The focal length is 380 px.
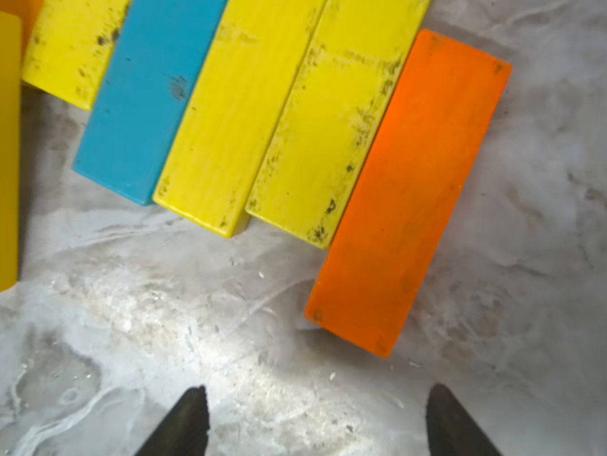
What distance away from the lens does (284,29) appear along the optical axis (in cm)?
11.6

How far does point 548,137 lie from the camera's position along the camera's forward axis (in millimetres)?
117

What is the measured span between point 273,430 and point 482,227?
3.81 inches

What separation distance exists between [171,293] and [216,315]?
1.8 cm

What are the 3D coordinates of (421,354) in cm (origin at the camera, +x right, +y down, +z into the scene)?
(4.0, 3.9, 13.0)

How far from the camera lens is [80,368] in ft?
0.495

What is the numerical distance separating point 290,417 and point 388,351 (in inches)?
1.79

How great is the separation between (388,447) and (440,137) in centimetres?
9.7

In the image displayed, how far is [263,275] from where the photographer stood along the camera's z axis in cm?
13.7

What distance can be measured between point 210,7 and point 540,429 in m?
0.164

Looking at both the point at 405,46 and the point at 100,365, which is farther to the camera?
the point at 100,365

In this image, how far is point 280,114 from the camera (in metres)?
0.119

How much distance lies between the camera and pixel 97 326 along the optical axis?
14.8cm

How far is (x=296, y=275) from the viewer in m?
0.136

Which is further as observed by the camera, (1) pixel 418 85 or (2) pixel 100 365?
(2) pixel 100 365

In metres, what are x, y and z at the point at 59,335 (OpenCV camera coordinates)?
(-0.091, 0.037, 0.151)

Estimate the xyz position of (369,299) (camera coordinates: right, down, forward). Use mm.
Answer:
(20, 20, 118)

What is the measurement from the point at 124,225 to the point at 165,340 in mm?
42

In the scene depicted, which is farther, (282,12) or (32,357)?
(32,357)

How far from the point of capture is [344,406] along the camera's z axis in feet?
0.446

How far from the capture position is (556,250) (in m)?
0.120
